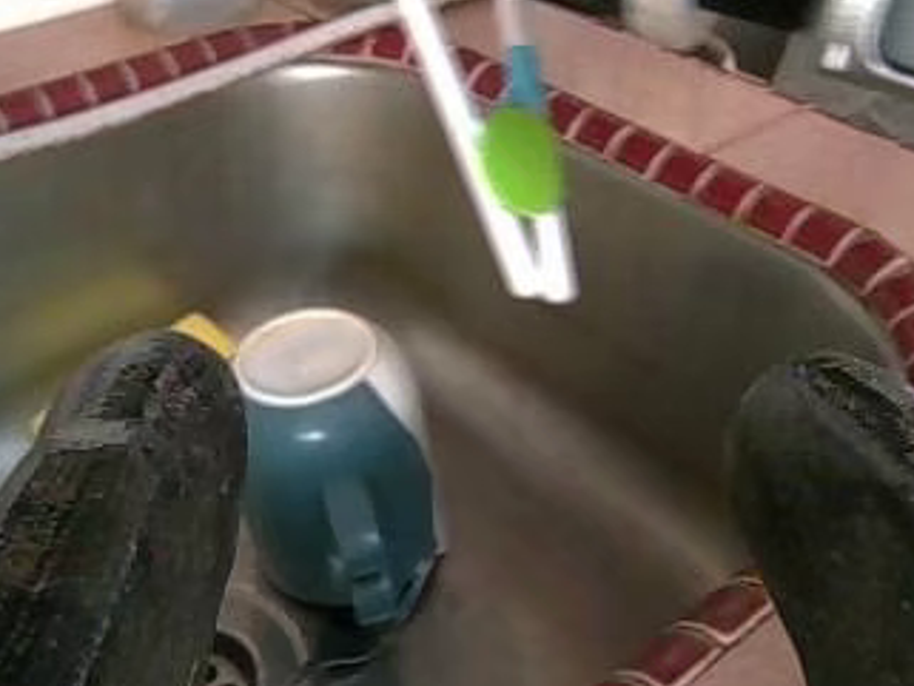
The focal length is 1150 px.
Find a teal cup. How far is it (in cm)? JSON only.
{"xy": [337, 462], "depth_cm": 40.8}
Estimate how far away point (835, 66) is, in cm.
20.0
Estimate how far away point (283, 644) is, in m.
0.44
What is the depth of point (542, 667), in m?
0.43
